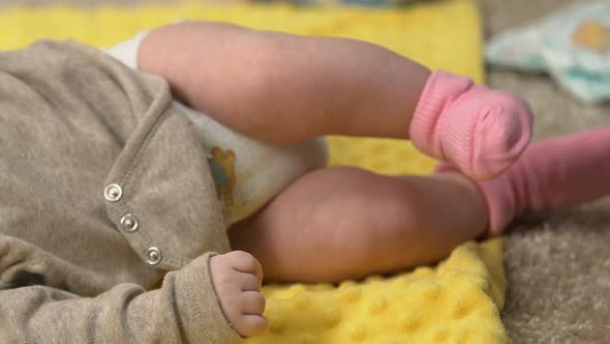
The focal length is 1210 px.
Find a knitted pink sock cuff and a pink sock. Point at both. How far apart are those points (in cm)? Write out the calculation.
Knitted pink sock cuff: at (433, 110), depth ≈ 65.1 cm
Pink sock: at (469, 125), depth ≈ 63.1 cm
Gap in the image plane ≈ 1.9 cm
Depth gap = 65.1 − 63.1 = 2.0 cm
Straight-line distance = √(gap in the image plane² + depth gap²) = √(1.9² + 2.0²) = 2.8 cm
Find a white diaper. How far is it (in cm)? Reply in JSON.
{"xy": [240, 154], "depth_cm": 68.7}
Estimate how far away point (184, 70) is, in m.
0.69
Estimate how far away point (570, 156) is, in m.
0.72
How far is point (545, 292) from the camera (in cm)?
65.2
